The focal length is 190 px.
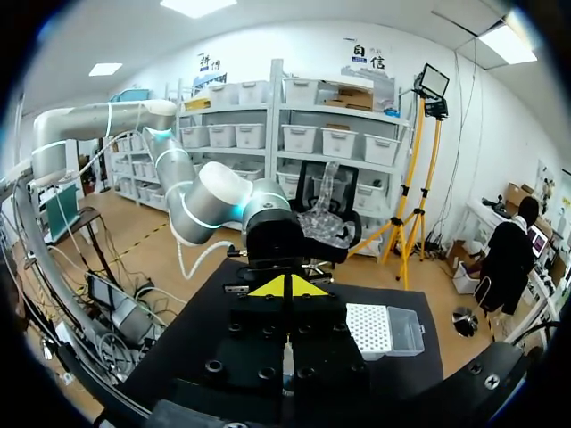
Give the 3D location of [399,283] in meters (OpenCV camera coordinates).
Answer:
(1.036, 0.713, 1.450)

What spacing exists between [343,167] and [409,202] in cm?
111.4

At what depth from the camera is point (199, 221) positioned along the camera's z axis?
1.039ft

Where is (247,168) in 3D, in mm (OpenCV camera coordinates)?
(-402, -389, 1768)

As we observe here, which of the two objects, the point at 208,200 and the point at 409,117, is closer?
the point at 208,200

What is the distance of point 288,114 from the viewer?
1.755 metres

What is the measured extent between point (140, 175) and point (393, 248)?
3.675 m

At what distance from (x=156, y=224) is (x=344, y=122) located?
2616 millimetres

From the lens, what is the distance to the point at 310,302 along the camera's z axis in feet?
0.271

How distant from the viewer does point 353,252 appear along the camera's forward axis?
5.376ft

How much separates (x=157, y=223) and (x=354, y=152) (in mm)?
2549

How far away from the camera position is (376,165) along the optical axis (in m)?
1.389

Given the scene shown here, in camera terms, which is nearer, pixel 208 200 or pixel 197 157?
pixel 208 200

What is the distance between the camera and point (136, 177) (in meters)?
2.278

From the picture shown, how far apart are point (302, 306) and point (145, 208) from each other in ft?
11.113

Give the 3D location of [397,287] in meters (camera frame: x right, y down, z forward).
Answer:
(0.995, 0.729, 1.412)

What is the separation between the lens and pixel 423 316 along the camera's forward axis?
37.1cm

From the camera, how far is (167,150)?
0.396 metres

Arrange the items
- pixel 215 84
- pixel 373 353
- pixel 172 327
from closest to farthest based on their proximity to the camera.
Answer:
pixel 373 353
pixel 172 327
pixel 215 84

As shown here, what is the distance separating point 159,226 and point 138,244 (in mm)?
427

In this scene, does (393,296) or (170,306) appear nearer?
(393,296)

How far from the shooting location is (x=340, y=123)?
5.652 feet

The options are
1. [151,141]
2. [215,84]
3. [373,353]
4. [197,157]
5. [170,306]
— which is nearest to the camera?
[373,353]
